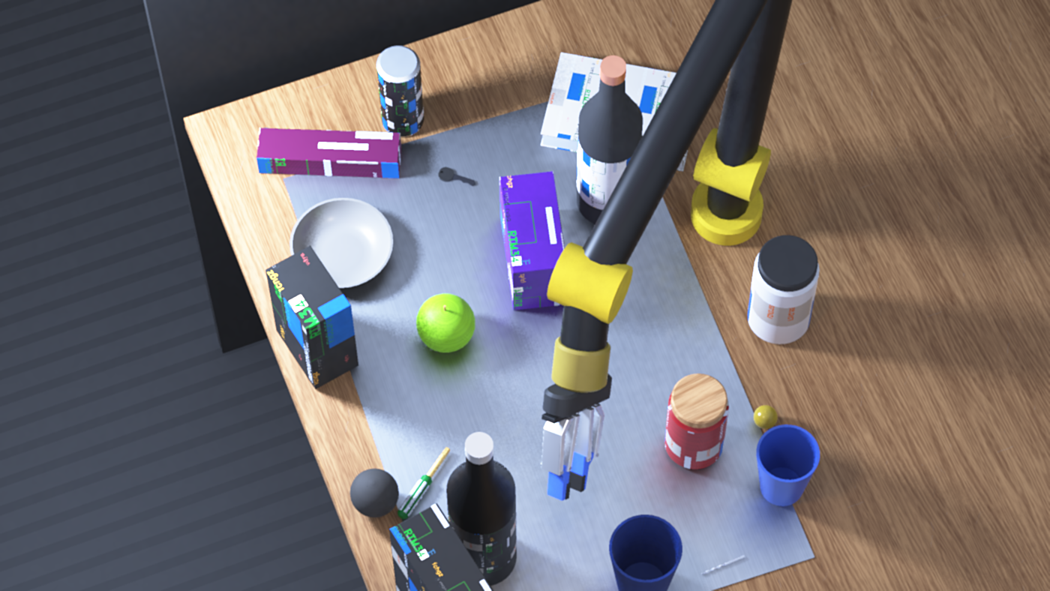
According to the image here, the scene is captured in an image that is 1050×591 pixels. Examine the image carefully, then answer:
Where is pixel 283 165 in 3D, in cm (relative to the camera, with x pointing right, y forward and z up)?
(-29.9, 341.6, 16.1)

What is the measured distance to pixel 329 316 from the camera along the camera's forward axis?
316.6 cm

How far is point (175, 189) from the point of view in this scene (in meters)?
4.254

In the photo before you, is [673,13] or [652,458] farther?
[673,13]

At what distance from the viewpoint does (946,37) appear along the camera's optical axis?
11.580 ft

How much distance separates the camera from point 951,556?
3.191 meters

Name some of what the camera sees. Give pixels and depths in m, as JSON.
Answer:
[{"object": "cup", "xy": [786, 463], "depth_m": 3.230}]

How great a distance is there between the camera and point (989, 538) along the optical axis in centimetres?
320.2

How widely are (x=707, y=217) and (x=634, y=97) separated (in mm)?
196

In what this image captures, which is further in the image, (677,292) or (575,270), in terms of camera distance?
(677,292)

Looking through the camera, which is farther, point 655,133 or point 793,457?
point 793,457

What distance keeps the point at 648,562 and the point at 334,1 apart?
820 millimetres

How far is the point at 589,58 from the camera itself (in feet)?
11.423

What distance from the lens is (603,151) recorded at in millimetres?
3245

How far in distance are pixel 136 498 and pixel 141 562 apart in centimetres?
10.2

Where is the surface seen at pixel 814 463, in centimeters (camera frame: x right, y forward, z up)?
(33.0, 316.1, -19.2)

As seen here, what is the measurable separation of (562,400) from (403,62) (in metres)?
0.566

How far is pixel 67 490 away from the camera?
4.015 meters
